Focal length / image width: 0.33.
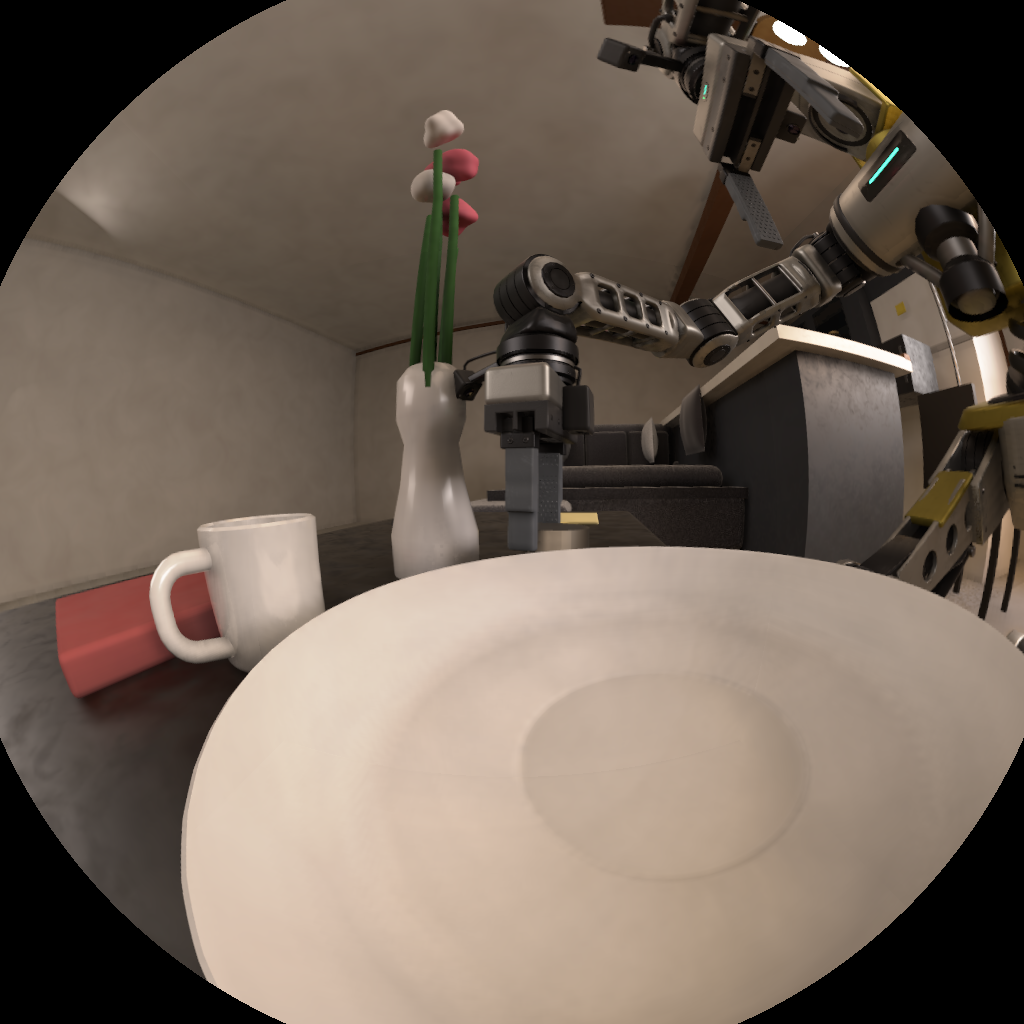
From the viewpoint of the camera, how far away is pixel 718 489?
1280 millimetres

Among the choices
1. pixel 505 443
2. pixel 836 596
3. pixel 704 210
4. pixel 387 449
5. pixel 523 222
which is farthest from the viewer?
pixel 387 449

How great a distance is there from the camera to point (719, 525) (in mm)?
1293

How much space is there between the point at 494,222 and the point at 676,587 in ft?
10.087

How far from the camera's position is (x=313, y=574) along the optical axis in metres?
0.150

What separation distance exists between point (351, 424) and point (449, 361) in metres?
5.026

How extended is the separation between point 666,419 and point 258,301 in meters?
4.319

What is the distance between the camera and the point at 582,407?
24.2 centimetres

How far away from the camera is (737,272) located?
7.577 ft

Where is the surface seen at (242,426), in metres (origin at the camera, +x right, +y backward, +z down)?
(-2.872, -2.711, -0.911)

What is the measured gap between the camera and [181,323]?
5.595 feet

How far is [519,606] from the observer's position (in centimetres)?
16.1

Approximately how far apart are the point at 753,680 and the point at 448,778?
119 millimetres

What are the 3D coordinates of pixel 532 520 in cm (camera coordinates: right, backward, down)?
(1.4, -23.7, 0.6)

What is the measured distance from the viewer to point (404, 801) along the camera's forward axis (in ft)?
0.186

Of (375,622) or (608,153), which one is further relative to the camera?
(608,153)

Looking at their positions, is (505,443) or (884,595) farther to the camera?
(505,443)

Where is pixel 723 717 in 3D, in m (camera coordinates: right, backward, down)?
(0.075, -0.087, 0.073)

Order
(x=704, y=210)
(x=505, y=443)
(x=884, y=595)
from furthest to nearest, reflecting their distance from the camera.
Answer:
1. (x=704, y=210)
2. (x=505, y=443)
3. (x=884, y=595)

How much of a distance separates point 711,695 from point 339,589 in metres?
0.287

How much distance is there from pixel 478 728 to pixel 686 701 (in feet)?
0.253

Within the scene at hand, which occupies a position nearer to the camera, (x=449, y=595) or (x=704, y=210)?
(x=449, y=595)

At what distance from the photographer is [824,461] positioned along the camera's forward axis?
75.1 cm
